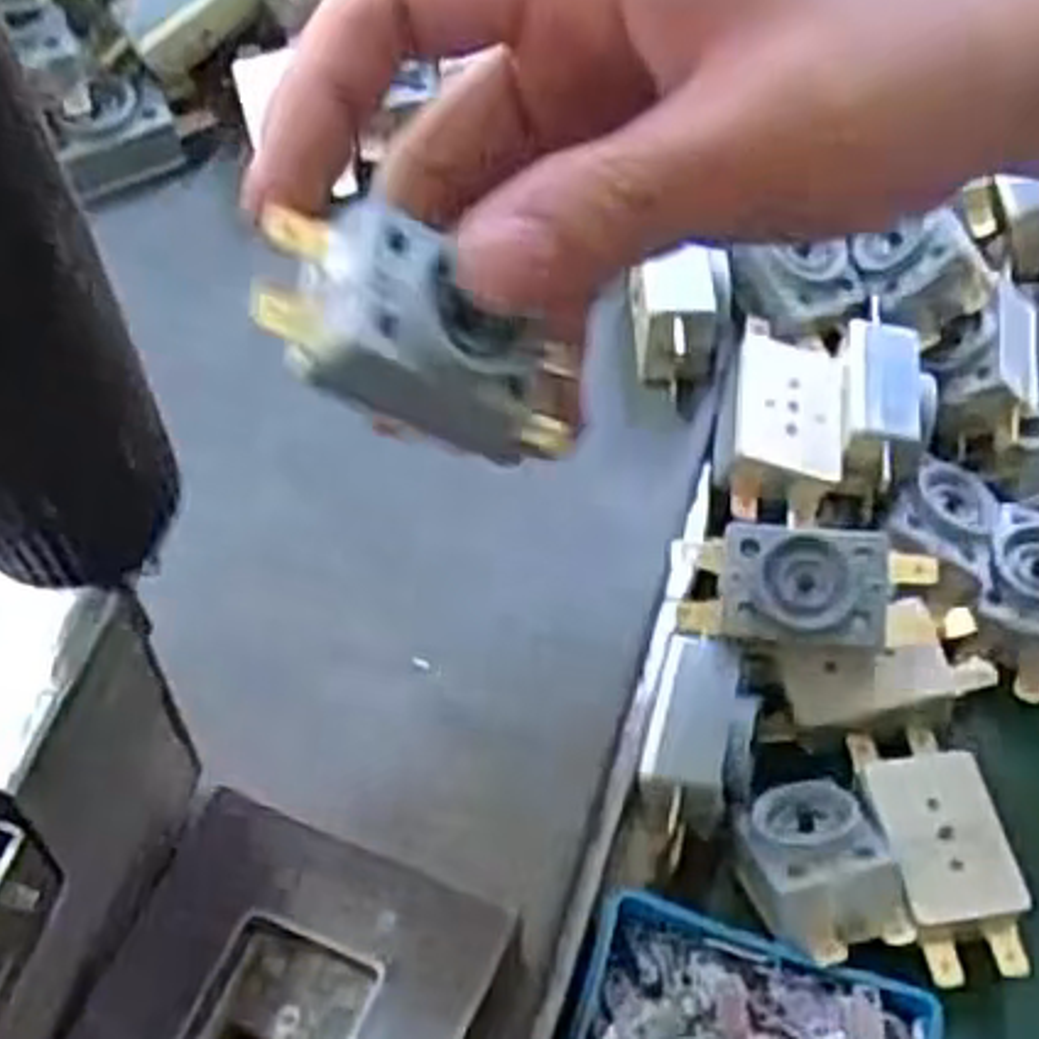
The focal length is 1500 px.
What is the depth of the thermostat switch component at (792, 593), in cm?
34.5
